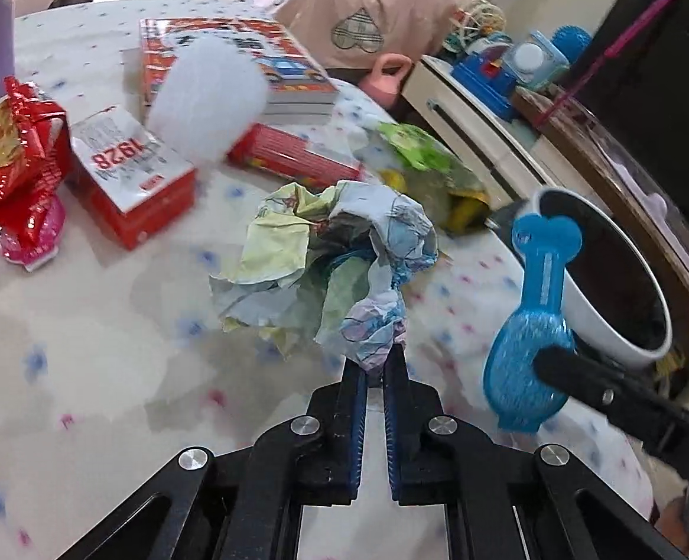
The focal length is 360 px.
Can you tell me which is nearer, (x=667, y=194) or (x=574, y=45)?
(x=667, y=194)

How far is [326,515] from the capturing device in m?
0.123

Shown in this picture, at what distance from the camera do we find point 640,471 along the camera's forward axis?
0.178m

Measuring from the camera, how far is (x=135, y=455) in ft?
0.369

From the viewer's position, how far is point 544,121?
844mm

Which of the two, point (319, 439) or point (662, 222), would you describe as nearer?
point (319, 439)

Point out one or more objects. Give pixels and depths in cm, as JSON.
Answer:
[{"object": "table", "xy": [93, 348], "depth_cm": 12.9}, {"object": "crumpled paper", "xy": [323, 253], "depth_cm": 10.7}]

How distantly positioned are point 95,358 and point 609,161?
1161 mm

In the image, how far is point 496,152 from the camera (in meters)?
1.002

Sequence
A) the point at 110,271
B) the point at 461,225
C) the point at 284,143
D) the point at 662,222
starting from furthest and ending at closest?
the point at 662,222
the point at 461,225
the point at 284,143
the point at 110,271

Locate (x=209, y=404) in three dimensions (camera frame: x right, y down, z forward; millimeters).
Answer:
(-56, 51, 137)

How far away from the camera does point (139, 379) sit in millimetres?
131

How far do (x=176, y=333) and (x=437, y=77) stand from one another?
4.333 feet

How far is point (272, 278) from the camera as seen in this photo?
97 mm

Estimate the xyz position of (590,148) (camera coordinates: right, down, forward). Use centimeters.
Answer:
(69.4, -36.8, 81.2)

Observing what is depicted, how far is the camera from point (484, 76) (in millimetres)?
1022

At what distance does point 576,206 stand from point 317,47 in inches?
45.87

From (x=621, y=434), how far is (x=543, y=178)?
87.2 centimetres
